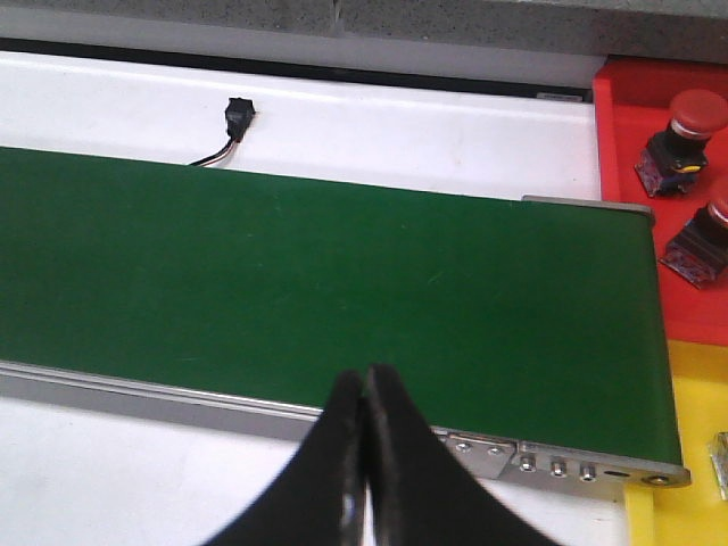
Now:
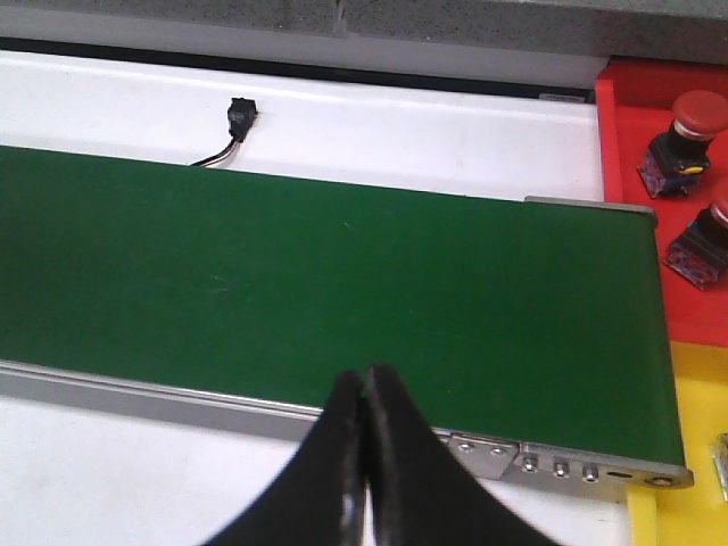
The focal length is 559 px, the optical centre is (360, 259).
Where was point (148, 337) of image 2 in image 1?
[145, 337]
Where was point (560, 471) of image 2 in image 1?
[557, 470]
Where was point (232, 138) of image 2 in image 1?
[230, 138]
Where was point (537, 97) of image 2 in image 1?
[535, 96]
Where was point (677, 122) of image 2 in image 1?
[674, 121]
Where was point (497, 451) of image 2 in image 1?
[494, 450]
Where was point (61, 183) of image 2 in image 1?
[59, 183]
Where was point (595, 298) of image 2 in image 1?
[592, 297]
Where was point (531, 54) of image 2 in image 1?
[529, 53]
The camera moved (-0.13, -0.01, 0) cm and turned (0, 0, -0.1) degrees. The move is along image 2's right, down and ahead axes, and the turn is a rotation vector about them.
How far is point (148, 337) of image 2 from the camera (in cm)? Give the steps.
Match in image 1: (145, 337)
Lens distortion: small
Without the rotation = (145, 337) rotated by (0, 0, 0.1) degrees = (145, 337)
Shift in x = 145 - 148 = -3 px, too small to triangulate
Depth by eye ≈ 30.7 cm
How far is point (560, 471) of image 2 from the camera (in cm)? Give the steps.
Match in image 1: (557, 470)
Lens distortion: small
Without the rotation = (557, 470) rotated by (0, 0, 0.1) degrees = (557, 470)
Shift in x = 557 - 560 = -3 px, too small to triangulate
Depth by eye ≈ 27.4 cm
